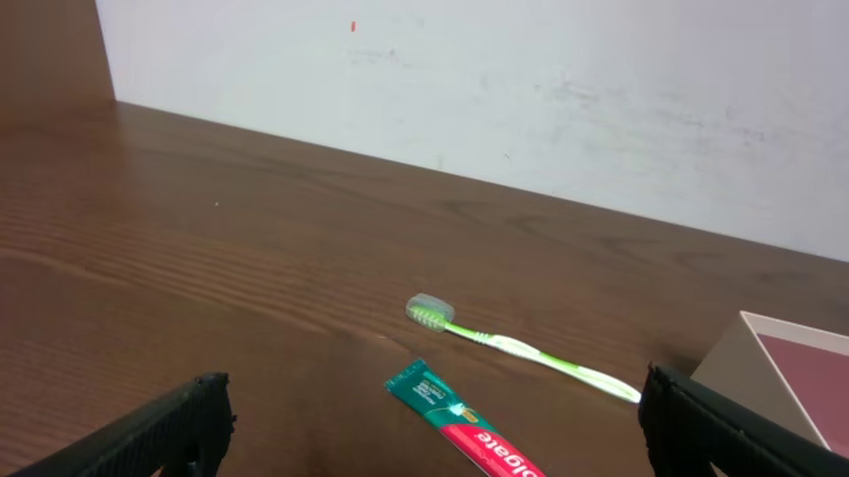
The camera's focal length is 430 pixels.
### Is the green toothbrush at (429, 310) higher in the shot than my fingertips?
yes

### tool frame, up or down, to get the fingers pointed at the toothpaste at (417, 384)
down

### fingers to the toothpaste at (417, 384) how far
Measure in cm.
20.7 cm

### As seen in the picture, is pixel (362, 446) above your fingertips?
no

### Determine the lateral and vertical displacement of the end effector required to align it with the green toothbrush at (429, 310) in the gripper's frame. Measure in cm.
0.2 cm to the right; 13.7 cm down

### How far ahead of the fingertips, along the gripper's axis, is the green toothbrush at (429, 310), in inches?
8.7 in

